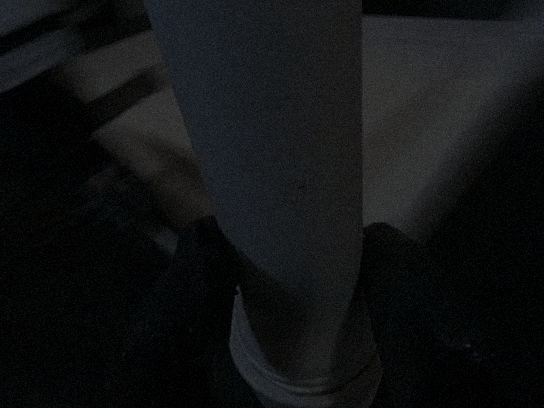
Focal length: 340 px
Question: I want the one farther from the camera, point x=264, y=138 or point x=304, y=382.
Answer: point x=304, y=382

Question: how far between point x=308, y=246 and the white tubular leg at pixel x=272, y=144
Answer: 27 millimetres

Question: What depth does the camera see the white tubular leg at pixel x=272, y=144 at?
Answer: 64 millimetres

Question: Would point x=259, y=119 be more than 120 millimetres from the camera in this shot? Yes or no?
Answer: no

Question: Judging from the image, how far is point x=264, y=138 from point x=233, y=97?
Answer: 9 millimetres

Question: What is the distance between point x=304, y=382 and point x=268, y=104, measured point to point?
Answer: 88 millimetres

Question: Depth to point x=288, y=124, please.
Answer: 62 millimetres

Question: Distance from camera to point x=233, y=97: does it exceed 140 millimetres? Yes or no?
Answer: no

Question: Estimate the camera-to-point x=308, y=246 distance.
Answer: 78 millimetres

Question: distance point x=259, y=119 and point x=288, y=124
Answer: 5 millimetres

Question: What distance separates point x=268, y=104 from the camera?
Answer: 60 millimetres

